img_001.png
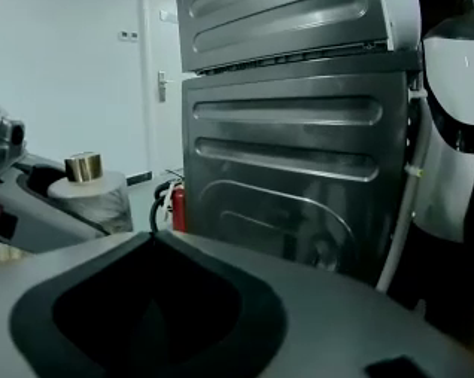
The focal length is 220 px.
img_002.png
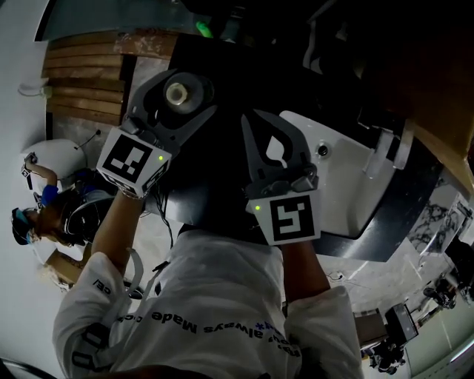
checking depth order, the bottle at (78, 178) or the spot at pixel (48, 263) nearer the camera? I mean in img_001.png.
spot at pixel (48, 263)
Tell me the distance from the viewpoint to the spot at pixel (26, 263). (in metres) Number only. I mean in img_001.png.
0.058
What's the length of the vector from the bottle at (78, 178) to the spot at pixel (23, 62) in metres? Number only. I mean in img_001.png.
1.806
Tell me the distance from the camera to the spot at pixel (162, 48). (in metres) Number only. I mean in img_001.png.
1.897
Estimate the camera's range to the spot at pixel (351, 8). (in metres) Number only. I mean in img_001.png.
0.299
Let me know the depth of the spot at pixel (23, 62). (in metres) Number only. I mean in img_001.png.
0.945
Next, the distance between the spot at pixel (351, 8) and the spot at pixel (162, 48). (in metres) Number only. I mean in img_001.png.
2.165
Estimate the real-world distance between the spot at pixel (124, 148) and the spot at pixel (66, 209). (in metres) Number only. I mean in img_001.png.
2.019
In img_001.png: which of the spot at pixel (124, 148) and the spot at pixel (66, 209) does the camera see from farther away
spot at pixel (124, 148)
